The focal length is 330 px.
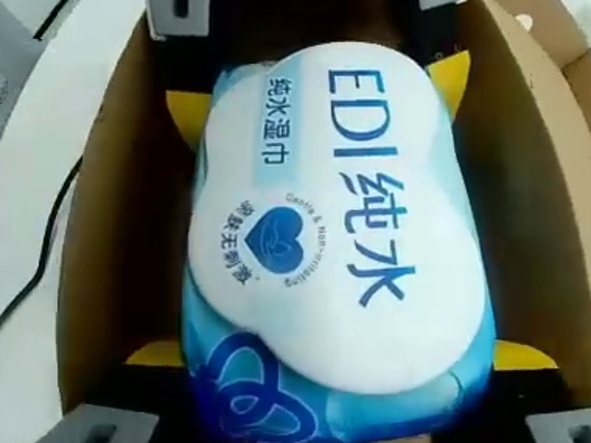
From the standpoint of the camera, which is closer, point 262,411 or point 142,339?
point 262,411

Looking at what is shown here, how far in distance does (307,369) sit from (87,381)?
6.3 cm

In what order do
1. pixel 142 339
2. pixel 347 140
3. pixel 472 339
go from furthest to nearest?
pixel 142 339 > pixel 347 140 > pixel 472 339

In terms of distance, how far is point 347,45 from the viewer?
10.5cm

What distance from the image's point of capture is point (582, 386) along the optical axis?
0.065 metres

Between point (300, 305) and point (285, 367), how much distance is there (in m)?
0.015

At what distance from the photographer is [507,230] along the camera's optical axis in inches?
4.30

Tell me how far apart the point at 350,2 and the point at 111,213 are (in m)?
0.166

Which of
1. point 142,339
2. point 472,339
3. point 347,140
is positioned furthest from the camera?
point 142,339

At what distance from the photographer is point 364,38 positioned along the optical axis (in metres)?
0.184

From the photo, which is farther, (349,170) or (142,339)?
(142,339)

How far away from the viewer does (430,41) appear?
0.333ft

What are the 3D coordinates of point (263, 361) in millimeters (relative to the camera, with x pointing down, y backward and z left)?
(32, -71, 8)

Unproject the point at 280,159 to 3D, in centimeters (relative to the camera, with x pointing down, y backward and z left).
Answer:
(-1.7, -8.7, 0.4)

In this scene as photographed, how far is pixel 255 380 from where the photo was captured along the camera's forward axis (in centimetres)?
7.0

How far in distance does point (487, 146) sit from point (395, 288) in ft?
0.297

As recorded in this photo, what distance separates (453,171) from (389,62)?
4.6 cm

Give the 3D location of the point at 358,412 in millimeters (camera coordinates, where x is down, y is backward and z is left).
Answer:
(46, -67, -14)

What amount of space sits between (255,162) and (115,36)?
227 mm

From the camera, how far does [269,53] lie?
19.5 cm

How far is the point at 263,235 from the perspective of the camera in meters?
0.078

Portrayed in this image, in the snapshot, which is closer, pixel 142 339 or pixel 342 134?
pixel 342 134

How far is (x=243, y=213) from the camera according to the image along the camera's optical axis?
3.21 inches
